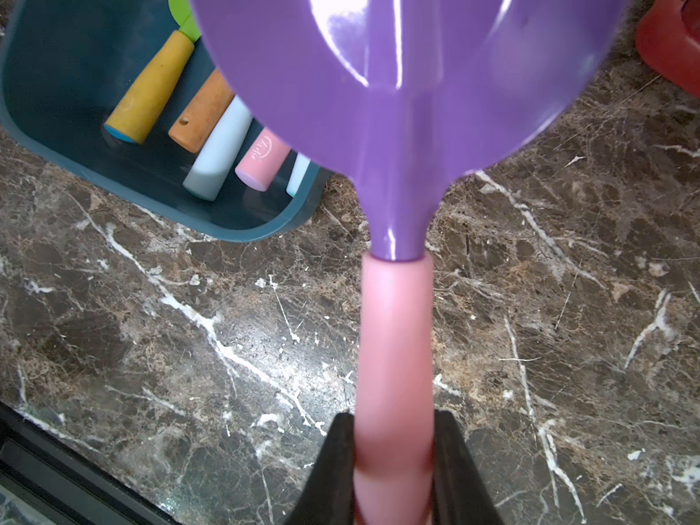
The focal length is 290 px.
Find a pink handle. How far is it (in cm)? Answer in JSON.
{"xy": [393, 411], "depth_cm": 7.1}
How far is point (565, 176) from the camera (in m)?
0.255
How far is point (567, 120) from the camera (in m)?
0.256
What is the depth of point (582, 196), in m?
0.254
